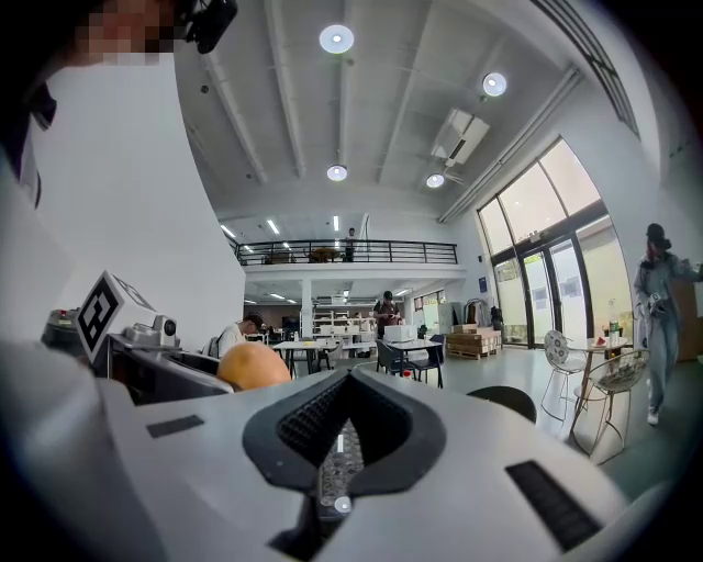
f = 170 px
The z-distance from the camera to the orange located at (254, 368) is 0.113 m.
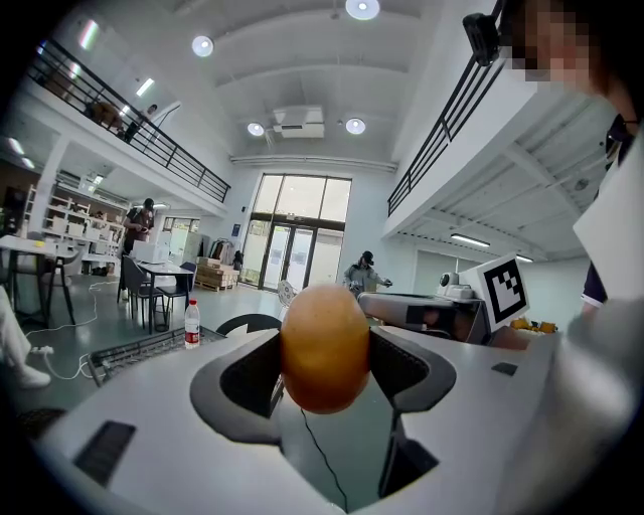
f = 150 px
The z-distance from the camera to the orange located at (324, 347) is 0.087 m.
